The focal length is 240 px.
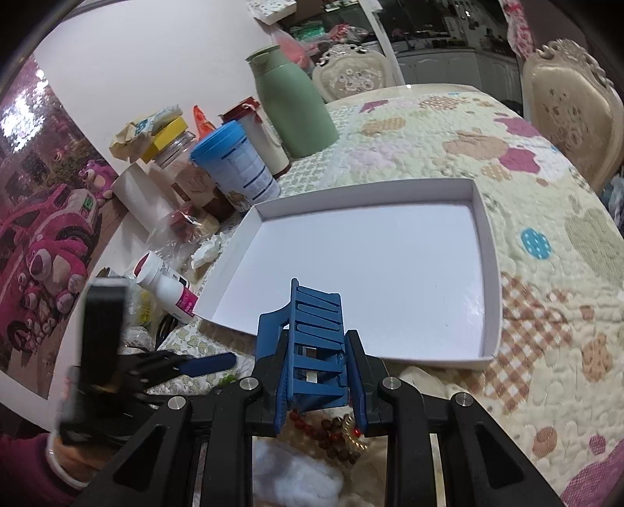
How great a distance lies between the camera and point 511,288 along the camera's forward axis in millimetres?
168

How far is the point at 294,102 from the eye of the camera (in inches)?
15.97

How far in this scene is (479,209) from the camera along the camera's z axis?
206 millimetres

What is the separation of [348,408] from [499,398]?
0.127 m

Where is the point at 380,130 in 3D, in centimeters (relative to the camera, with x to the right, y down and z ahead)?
(14.6, -32.0, 44.1)

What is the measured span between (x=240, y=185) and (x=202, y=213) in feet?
0.353

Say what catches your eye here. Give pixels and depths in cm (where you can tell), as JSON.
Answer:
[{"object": "blue slatted holder", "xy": [316, 332], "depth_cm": 11.1}, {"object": "green flask", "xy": [293, 105], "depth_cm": 41.1}, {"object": "bead bracelets", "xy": [335, 437]}, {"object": "tray", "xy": [492, 281], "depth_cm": 16.2}, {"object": "pink label", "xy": [187, 301], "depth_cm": 32.1}, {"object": "blue-lidded can", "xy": [234, 168], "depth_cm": 36.2}]

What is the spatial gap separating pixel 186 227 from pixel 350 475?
1.511 ft

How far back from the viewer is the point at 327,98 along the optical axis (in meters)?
1.127

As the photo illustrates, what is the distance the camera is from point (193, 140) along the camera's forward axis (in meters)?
0.402

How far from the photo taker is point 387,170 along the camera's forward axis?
13.63 inches

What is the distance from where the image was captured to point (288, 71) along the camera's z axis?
14.21 inches

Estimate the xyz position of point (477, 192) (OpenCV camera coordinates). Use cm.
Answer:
(17.9, -9.3, 20.6)

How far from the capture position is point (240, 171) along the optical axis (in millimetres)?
370

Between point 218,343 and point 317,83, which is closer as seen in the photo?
point 218,343

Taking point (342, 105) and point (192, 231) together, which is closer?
point (192, 231)

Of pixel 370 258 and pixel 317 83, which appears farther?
pixel 317 83

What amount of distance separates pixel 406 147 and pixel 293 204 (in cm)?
23.4
